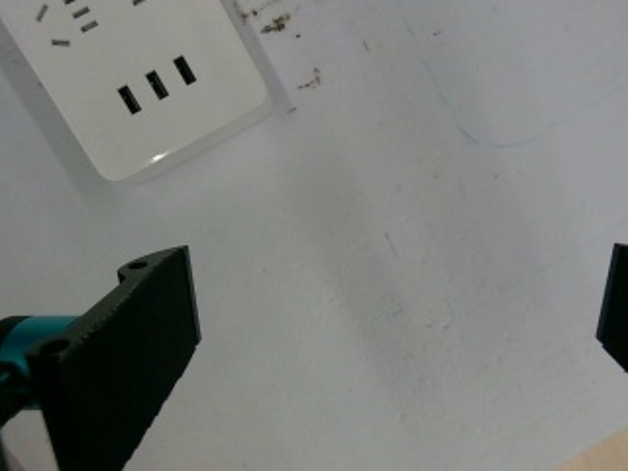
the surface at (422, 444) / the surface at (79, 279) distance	8.4 in
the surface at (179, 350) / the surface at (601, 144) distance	9.7 in
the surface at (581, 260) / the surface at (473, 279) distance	2.6 in
